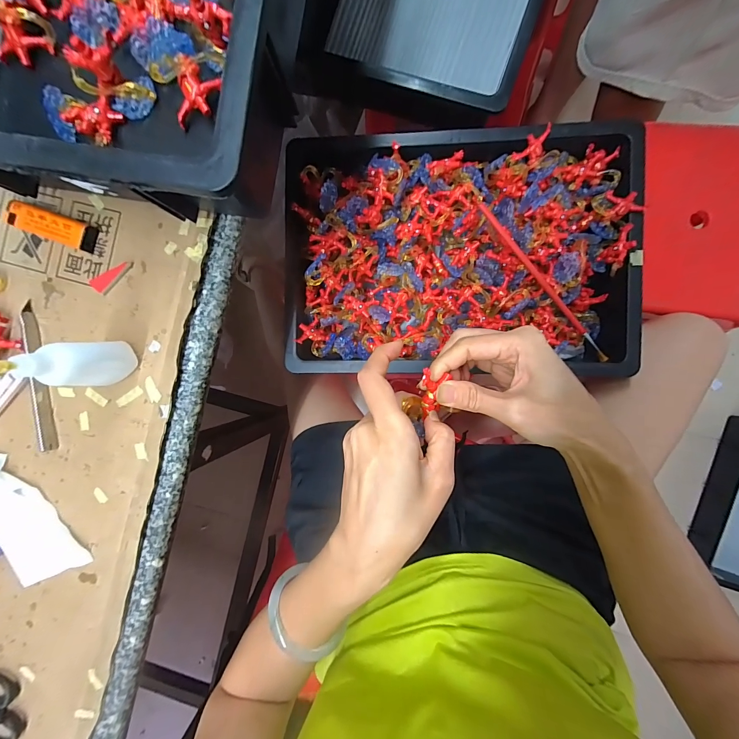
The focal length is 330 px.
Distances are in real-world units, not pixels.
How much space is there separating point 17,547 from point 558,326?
632 millimetres

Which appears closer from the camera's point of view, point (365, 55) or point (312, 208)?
point (312, 208)

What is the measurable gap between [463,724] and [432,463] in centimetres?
16.7

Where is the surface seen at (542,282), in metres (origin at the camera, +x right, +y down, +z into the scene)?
(0.222, -0.112, 0.422)

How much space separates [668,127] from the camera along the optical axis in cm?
50.7

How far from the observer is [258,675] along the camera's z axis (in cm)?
27.1

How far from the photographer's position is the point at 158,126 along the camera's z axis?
28.4 centimetres

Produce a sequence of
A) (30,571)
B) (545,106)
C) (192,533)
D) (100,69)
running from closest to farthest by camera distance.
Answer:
(100,69), (30,571), (545,106), (192,533)

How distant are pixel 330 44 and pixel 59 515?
2.282 feet

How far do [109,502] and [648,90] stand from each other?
2.782 ft

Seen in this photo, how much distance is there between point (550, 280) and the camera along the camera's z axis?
431 mm

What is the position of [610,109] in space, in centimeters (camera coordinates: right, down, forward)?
(43.7, -47.0, 59.5)

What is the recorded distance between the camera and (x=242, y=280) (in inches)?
38.41

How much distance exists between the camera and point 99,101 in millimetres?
273

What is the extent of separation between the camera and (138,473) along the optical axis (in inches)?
11.53

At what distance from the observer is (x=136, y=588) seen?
0.999 ft

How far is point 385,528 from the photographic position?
0.645 ft

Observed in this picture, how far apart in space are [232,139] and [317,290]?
283mm

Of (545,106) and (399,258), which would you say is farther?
(545,106)

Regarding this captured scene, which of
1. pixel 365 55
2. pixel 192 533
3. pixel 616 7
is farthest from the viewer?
pixel 192 533

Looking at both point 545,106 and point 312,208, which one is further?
point 545,106

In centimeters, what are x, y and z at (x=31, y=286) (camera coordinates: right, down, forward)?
(-31.0, -7.6, 30.1)

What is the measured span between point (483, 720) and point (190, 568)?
117.9 centimetres
